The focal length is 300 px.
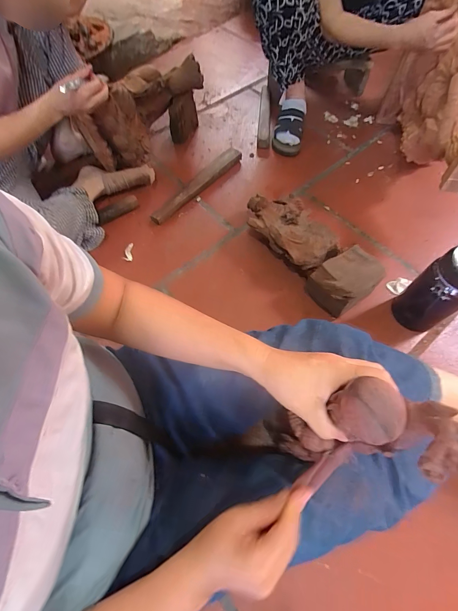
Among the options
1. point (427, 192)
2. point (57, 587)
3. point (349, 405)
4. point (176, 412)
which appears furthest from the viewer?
point (427, 192)

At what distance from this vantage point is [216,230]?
846 mm

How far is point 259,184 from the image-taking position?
94.3 cm

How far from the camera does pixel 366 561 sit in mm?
520

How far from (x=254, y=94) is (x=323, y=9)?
1.229ft

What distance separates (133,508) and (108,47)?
1.398m

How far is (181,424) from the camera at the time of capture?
43.9 centimetres

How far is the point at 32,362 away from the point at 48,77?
0.829 metres

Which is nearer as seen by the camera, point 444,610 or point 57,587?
point 57,587

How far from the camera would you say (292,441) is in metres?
0.402

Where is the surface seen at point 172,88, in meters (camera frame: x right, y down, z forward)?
(-0.167, -0.643, 0.876)

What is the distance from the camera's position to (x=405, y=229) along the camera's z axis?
0.856m

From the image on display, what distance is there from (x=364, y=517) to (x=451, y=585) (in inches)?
10.39

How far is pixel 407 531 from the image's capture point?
0.540 metres

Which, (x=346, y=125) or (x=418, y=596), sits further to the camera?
(x=346, y=125)

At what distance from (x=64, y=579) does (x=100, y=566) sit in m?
0.033

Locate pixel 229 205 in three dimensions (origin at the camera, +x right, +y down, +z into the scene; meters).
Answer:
(0.000, -0.298, 0.900)

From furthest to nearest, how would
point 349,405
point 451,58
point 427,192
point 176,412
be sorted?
point 427,192 → point 451,58 → point 176,412 → point 349,405

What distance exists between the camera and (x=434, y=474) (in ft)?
0.689

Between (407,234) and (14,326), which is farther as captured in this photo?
(407,234)

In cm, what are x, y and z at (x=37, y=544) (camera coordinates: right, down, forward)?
(-13.5, 16.8, 21.9)

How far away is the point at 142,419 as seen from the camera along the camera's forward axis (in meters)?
0.383

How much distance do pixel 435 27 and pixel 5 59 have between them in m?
0.935
